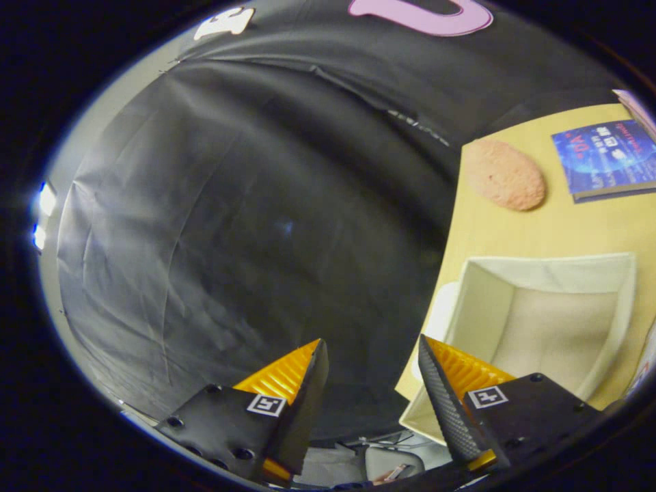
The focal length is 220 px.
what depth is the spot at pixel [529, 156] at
30.6 cm or so.
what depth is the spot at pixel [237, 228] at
53.5 cm or so.
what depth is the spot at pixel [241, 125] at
52.6 cm or so.
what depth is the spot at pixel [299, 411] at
6.6 cm or so.
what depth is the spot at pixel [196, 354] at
50.7 cm or so.
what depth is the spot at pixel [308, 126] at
56.3 cm or so.
